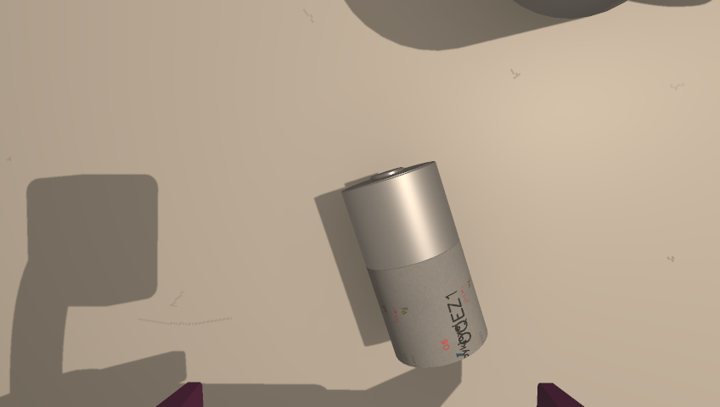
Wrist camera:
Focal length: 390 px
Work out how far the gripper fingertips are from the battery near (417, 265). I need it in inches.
roughly 1.7 inches
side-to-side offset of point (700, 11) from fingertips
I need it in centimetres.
right: 11.7 centimetres
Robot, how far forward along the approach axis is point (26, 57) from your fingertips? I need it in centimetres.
roughly 3.9 centimetres
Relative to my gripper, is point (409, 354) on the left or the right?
right
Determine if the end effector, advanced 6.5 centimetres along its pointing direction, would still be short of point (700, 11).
no
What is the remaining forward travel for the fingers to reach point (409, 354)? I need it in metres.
roughly 0.008 metres
